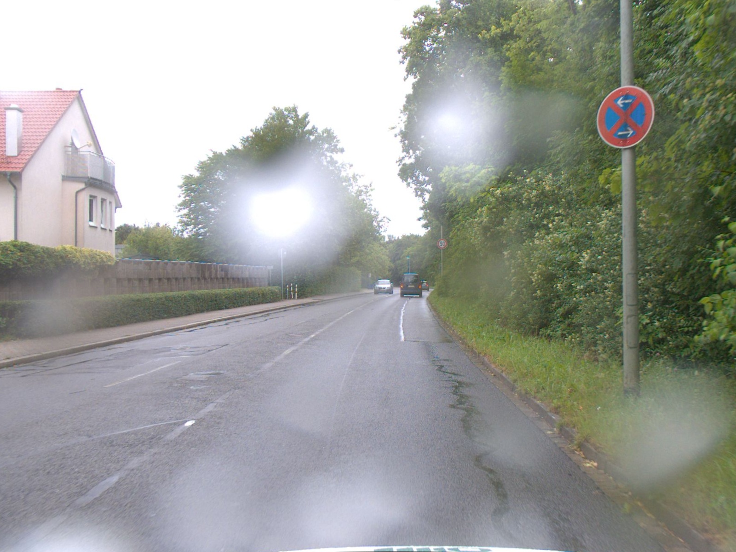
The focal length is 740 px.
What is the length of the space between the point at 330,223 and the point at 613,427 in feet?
160

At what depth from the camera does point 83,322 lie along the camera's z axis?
68.4 feet

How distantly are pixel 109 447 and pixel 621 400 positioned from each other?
481cm

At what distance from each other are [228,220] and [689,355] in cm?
5100

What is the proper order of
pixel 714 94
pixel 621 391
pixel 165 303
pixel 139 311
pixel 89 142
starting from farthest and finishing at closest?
1. pixel 89 142
2. pixel 165 303
3. pixel 139 311
4. pixel 621 391
5. pixel 714 94

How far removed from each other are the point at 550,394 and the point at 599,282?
8.01ft

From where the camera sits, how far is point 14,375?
1191 centimetres

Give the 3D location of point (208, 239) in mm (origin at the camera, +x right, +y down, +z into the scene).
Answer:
(-12586, -2705, 59096)

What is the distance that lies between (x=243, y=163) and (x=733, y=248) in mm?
54517

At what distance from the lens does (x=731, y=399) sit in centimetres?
685

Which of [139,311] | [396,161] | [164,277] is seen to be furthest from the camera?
[396,161]

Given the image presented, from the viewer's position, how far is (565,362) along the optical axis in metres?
10.0

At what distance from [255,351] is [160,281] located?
639 inches

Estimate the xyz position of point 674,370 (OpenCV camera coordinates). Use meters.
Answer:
(3.37, 1.00, 8.06)

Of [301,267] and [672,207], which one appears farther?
[301,267]

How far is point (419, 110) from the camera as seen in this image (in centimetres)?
3507

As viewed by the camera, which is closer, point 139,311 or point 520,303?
point 520,303

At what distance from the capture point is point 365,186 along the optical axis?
77.9 m

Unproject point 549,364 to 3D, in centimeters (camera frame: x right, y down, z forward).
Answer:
(240, 111, 975)

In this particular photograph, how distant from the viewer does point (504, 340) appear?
13641 millimetres

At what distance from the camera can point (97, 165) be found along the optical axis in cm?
3847

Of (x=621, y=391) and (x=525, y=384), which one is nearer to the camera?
(x=621, y=391)

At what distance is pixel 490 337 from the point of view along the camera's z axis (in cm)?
1451
